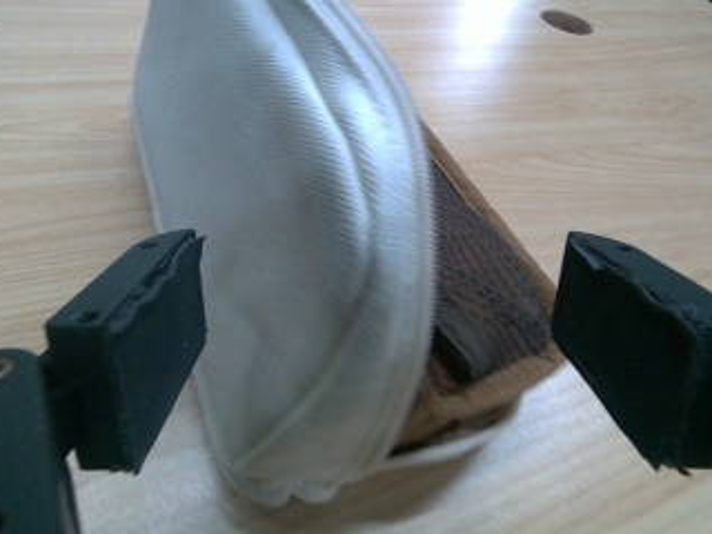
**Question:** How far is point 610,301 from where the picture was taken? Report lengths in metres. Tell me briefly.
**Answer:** The range from the camera to point 610,301 is 0.087 metres.

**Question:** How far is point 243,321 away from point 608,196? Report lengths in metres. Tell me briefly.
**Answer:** The estimated distance from point 608,196 to point 243,321 is 0.237 metres.

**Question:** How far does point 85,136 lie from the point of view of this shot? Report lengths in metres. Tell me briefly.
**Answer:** Relative to the camera, point 85,136 sits at a depth of 0.241 metres.

